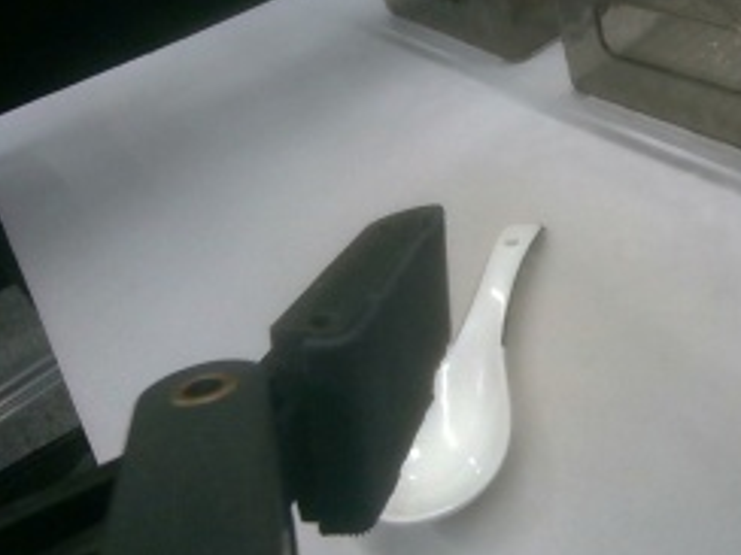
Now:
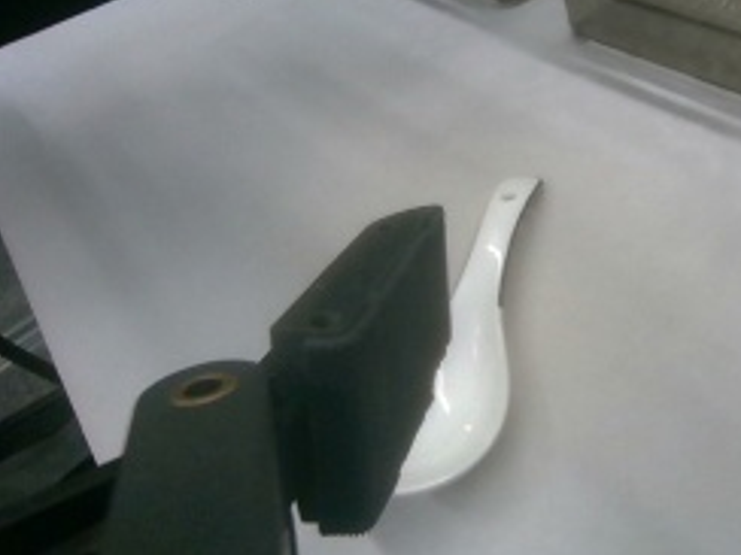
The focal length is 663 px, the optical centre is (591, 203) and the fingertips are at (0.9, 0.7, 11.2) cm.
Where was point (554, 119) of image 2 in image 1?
[555, 169]
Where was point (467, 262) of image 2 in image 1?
[471, 306]
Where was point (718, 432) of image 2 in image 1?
[713, 463]
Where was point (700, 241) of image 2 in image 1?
[694, 282]
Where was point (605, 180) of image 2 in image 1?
[604, 226]
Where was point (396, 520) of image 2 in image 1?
[399, 548]
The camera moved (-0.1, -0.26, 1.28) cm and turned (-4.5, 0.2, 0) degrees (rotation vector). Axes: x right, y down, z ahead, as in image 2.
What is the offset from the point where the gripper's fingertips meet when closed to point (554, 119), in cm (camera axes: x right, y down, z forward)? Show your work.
Same point in image 1: (555, 169)
Lens distortion: small
Corrected for the turn = (555, 169) rotated by (4.5, -0.2, 0) degrees = (552, 116)
Parallax in y = 116 − 119 = -3 px, too small to triangulate
Depth by eye ≈ 29.6 cm
Right of the camera = (x − centre x) × depth ÷ focal length = (554 − 591) × 29.6 ÷ 663 = -1.7 cm
Down from the camera = (y − centre y) × depth ÷ focal length = (119 − 203) × 29.6 ÷ 663 = -3.8 cm
Offset = (right, down, depth) − fingertips = (-1.7, -3.8, 29.6) − (0.9, 0.7, 11.2) = (-2.6, -4.5, 18.4) cm
Between the fingers? no
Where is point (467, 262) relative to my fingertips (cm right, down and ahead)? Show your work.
Same point in image 1: (471, 306)
Lens distortion: small, but the point shifts too little to triangulate reliably
Depth by eye ≈ 23.7 cm
Right of the camera = (x − centre x) × depth ÷ focal length = (467 − 591) × 23.7 ÷ 663 = -4.4 cm
Down from the camera = (y − centre y) × depth ÷ focal length = (262 − 203) × 23.7 ÷ 663 = 2.1 cm
Offset = (right, down, depth) − fingertips = (-4.4, 2.1, 23.7) − (0.9, 0.7, 11.2) = (-5.3, 1.4, 12.5) cm
Between the fingers? no
